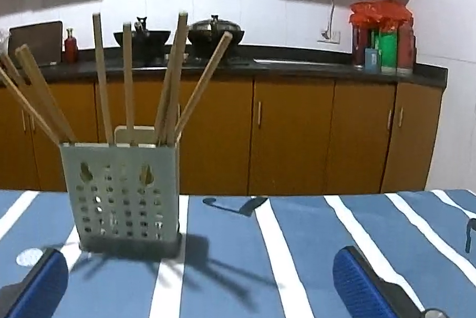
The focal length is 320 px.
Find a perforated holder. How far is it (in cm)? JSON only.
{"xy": [123, 190], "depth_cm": 35.0}
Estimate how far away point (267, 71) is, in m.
1.468
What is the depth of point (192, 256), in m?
0.384
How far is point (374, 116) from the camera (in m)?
1.540
